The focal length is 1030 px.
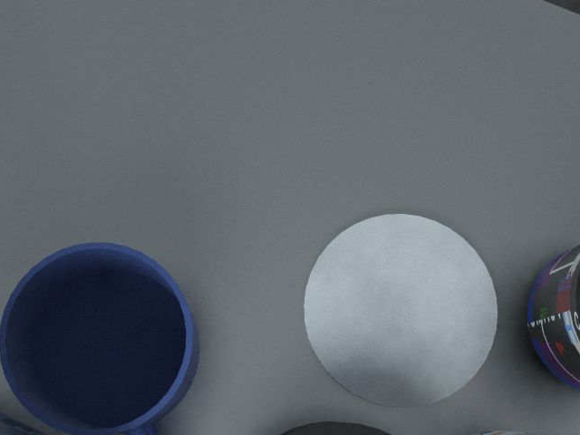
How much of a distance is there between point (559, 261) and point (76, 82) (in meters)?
0.274

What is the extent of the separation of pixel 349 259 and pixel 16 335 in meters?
0.176

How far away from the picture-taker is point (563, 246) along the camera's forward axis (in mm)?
560

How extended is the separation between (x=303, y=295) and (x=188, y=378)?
0.274 feet

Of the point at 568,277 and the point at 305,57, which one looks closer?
the point at 568,277

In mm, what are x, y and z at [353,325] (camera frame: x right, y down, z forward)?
(33, 57, 543)

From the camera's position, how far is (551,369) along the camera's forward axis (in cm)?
53.7

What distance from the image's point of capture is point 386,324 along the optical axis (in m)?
0.544

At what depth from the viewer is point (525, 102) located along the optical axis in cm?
57.4

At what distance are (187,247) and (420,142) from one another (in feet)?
0.457

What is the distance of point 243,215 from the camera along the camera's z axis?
1.822ft

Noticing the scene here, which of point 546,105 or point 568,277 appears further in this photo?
point 546,105

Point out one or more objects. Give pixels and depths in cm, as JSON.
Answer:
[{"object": "coaster", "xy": [401, 310], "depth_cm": 54.6}]

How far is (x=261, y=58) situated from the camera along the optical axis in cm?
57.2

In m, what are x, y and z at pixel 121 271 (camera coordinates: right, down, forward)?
(-0.089, 0.028, 0.543)

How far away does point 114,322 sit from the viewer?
0.538 metres

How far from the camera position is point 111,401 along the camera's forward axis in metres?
0.530
